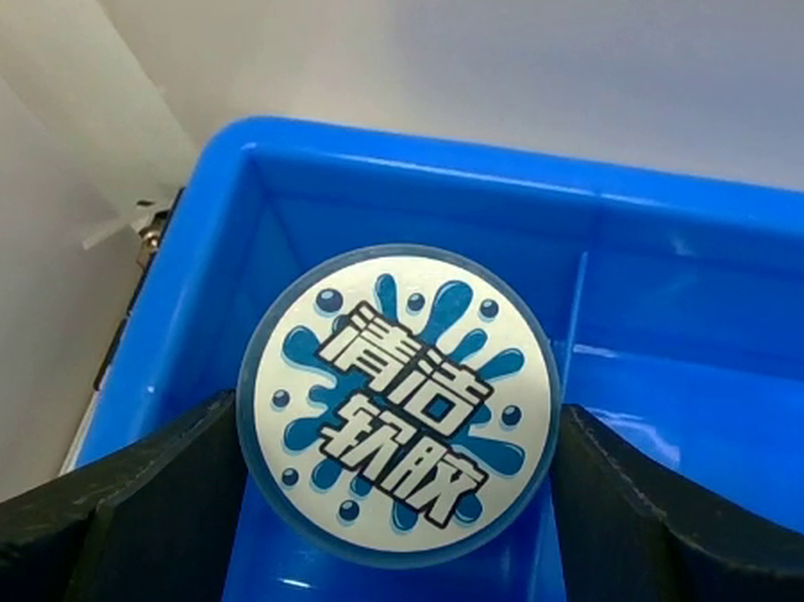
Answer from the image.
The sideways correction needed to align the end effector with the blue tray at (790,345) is 11 centimetres right.
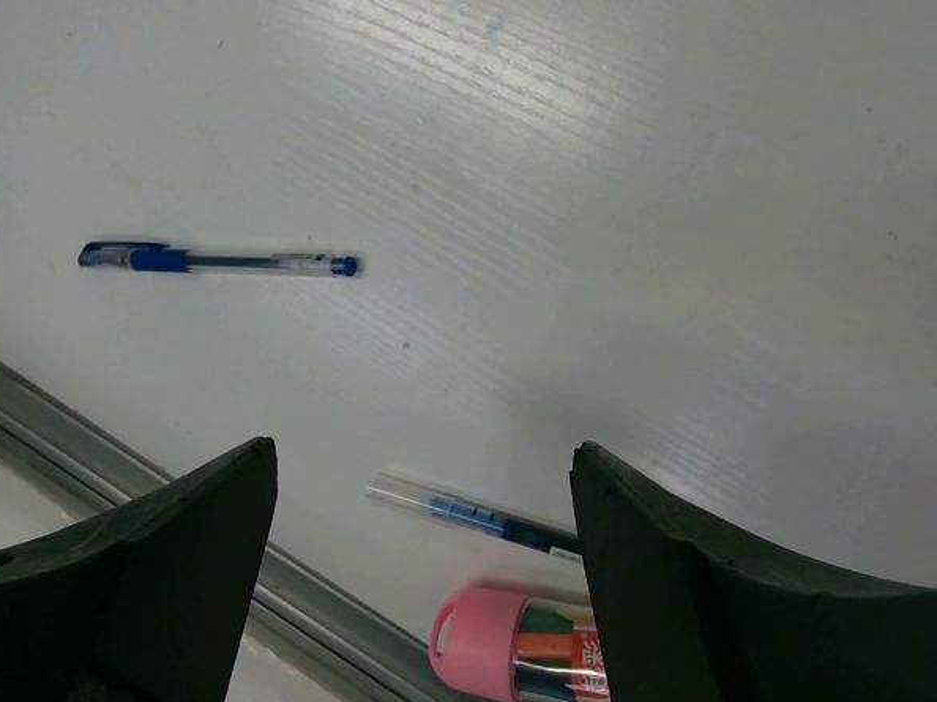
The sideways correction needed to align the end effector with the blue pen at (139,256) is 14 centimetres left.
